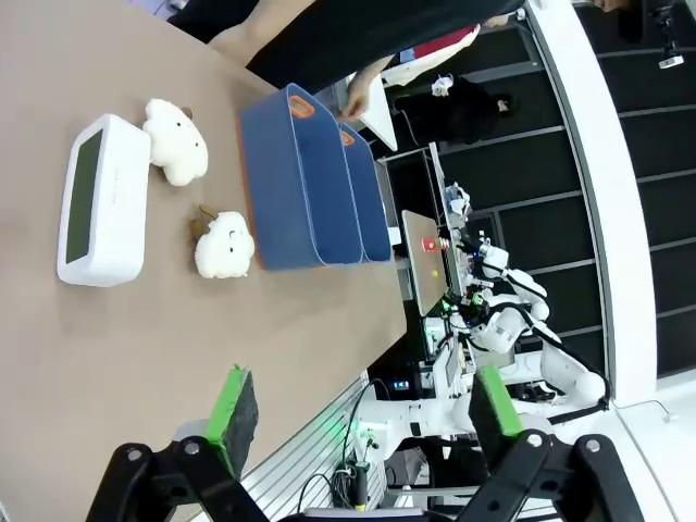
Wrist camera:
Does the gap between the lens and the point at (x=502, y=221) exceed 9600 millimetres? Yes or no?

No.

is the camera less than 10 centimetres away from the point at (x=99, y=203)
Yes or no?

No.

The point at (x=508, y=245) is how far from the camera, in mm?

The camera is 4231 millimetres from the point at (x=508, y=245).

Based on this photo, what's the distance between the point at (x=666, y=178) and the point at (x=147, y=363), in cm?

It's about 496.4 centimetres.

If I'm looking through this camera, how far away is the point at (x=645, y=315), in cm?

The point at (x=645, y=315) sits about 362.4 centimetres away.

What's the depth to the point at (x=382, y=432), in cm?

I'd estimate 106.4 centimetres.

